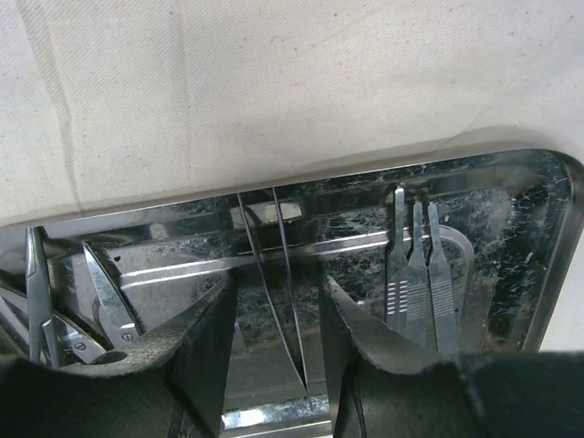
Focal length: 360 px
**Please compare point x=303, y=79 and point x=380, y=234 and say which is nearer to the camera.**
Point x=303, y=79

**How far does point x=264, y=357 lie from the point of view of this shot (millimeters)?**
179 mm

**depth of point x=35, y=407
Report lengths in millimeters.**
35 mm

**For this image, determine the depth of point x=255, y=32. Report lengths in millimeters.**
103 mm

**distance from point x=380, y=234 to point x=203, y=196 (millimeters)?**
72 mm

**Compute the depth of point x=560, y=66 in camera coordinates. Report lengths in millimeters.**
117 mm

